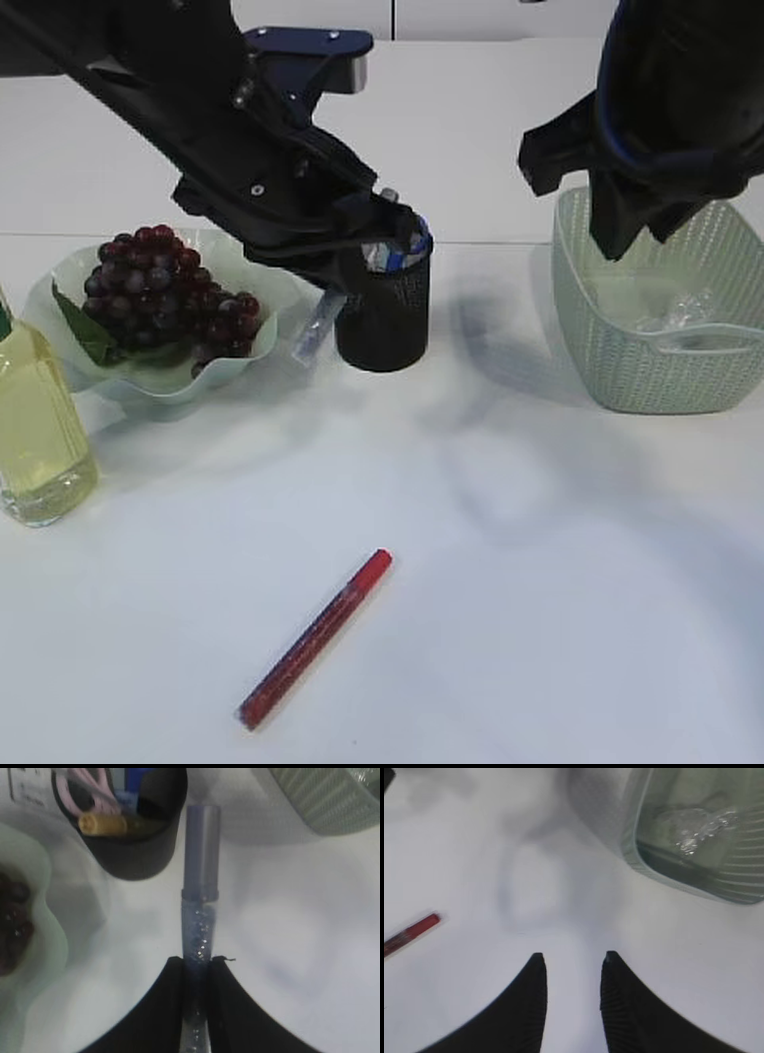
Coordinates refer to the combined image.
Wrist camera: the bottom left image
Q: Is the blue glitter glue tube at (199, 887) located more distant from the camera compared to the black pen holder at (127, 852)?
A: Nope
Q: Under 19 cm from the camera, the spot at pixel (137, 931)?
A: Nope
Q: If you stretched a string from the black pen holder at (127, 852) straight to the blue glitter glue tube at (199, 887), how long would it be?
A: 100 mm
